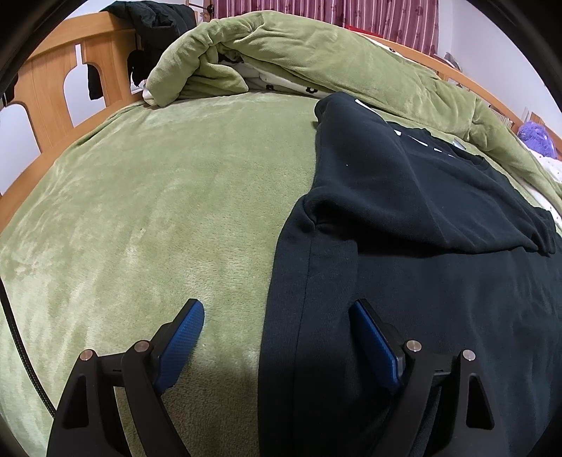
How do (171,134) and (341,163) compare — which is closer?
(341,163)

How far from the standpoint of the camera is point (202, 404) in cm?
7.4

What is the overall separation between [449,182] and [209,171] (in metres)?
0.263

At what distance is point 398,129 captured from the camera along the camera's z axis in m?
0.280

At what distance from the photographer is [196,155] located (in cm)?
21.3

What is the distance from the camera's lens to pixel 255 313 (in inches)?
4.19

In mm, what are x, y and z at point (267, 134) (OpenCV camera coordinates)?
(-13, -139, 248)

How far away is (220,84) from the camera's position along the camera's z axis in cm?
41.2

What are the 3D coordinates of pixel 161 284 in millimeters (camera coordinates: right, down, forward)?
(-69, 24, 114)

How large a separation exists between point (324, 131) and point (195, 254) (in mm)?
186

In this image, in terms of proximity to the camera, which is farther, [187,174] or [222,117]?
[222,117]

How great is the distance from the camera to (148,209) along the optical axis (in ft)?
0.513

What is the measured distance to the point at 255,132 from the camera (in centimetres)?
25.2

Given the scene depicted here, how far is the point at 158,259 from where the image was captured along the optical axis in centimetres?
12.5

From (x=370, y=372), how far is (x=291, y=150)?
0.212m

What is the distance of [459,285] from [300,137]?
23.1 cm

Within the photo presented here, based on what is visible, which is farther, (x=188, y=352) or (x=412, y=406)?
(x=188, y=352)
